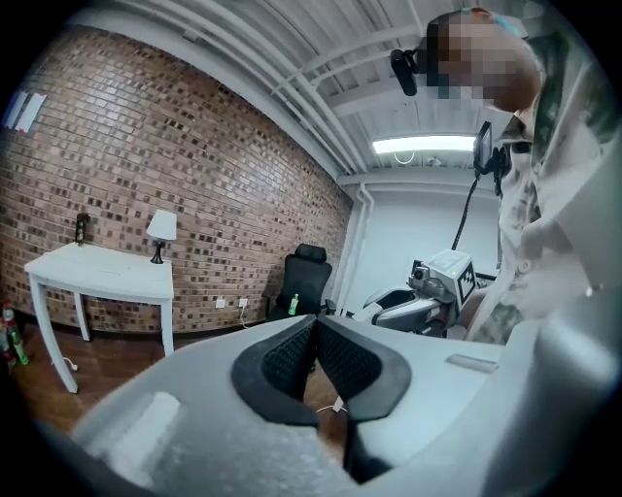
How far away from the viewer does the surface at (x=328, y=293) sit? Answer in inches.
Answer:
109.7 in
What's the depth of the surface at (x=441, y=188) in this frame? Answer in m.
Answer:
1.466 m
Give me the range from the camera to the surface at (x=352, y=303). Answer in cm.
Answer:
255.3 cm
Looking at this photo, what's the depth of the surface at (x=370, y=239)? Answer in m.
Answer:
2.535 m
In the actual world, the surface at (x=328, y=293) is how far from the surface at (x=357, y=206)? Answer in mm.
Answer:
1893 mm
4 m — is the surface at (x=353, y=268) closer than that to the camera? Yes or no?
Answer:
yes
